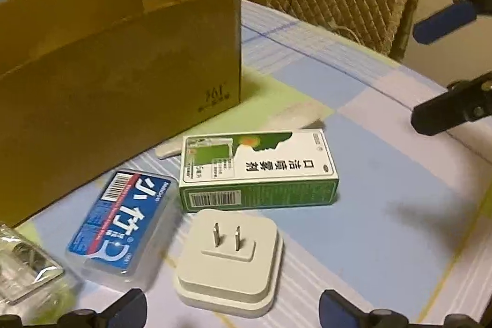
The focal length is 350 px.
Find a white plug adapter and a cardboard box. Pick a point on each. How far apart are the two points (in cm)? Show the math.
White plug adapter: pixel (230, 258), depth: about 22.0 cm
Cardboard box: pixel (71, 77), depth: about 21.7 cm
Difference across the image: about 17.1 cm
Depth difference = 22.0 - 21.7 = 0.3 cm
Straight-line distance = sqrt(difference across the image^2 + depth difference^2) = sqrt(17.1^2 + 0.3^2) = 17.1 cm
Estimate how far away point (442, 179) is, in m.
0.301
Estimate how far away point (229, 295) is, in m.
0.214
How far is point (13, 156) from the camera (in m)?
0.226
